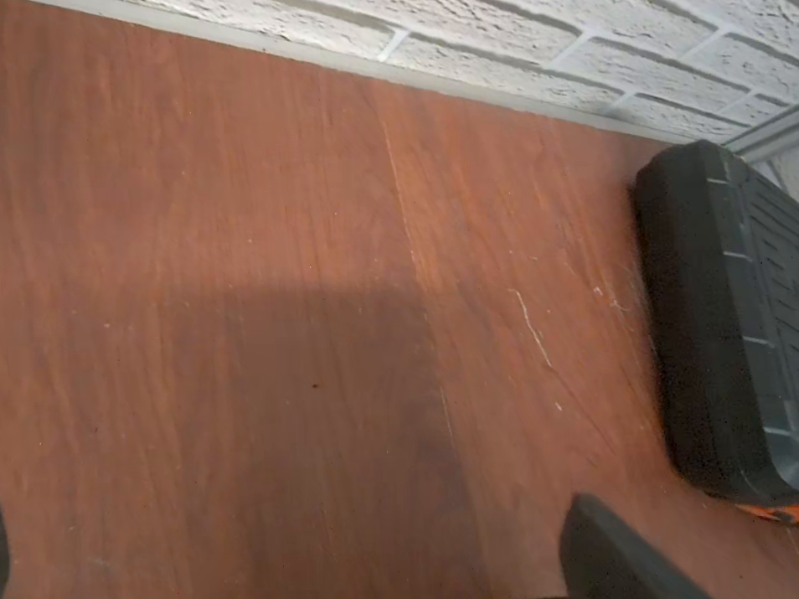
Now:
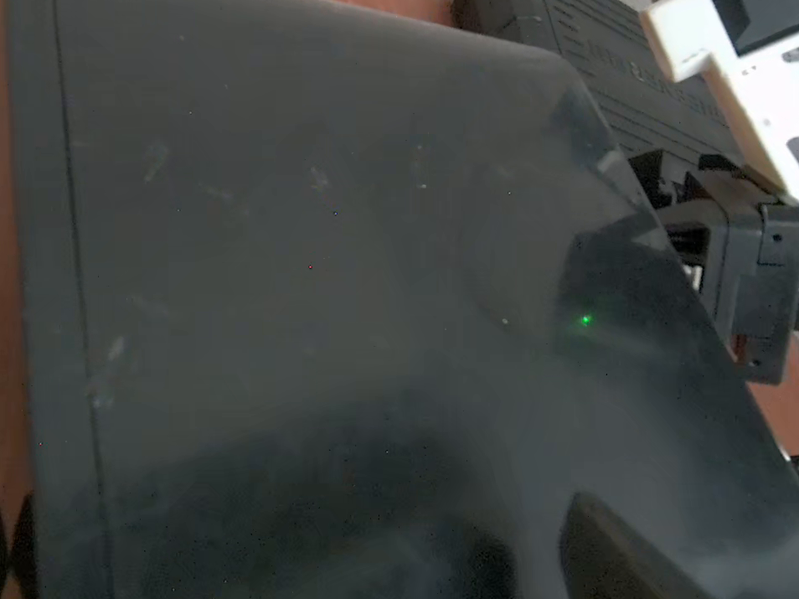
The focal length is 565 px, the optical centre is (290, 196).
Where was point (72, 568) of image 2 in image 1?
moved
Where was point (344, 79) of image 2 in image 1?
out of view
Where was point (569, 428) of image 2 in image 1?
out of view
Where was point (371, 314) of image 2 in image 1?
out of view
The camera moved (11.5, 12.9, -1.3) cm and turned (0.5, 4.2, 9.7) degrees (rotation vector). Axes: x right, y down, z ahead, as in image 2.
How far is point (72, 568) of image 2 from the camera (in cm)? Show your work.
Match in image 1: it moved, so can't triangulate
Depth ≈ 6.8 cm
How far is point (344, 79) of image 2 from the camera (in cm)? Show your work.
Match in image 1: out of view, so can't triangulate
Depth ≈ 14.5 cm
